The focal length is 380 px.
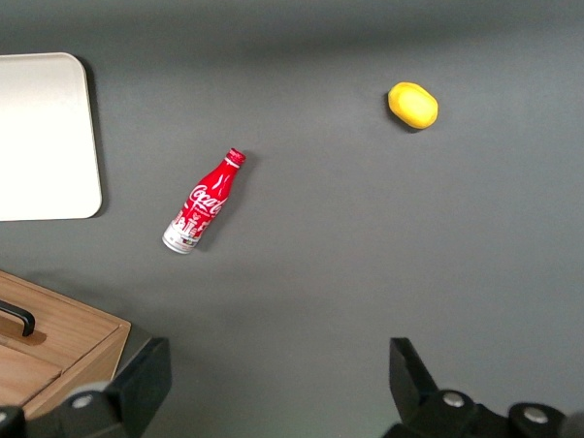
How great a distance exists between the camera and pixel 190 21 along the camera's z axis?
0.59 metres

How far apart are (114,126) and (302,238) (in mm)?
367

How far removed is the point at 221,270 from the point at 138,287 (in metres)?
0.16

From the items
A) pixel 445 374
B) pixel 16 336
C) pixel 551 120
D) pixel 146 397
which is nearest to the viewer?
pixel 146 397

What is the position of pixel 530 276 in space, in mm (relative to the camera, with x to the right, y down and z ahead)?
(414, 100, 637)

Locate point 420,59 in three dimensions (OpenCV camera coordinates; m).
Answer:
(0.204, -0.253, 0.584)

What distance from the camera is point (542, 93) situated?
1.913 feet

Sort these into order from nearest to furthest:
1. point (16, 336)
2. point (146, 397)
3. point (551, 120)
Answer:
point (146, 397) → point (16, 336) → point (551, 120)

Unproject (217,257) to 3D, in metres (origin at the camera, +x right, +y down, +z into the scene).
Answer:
(-0.129, 0.067, 0.658)

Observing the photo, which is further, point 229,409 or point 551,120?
point 229,409

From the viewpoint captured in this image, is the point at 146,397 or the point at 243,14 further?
the point at 243,14

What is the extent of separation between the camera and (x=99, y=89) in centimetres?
61.7

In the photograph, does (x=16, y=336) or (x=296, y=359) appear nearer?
(x=16, y=336)

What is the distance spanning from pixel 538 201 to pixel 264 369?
564 mm

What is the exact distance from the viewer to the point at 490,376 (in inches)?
26.52

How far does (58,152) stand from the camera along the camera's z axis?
0.64m

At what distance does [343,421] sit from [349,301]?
240mm

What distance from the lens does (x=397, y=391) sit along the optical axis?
0.410ft

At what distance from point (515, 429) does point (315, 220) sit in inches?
21.73

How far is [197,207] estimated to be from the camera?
59.1 centimetres

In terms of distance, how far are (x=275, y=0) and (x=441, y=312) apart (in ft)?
1.94

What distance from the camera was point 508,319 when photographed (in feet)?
2.14

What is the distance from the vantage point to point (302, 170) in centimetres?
62.4
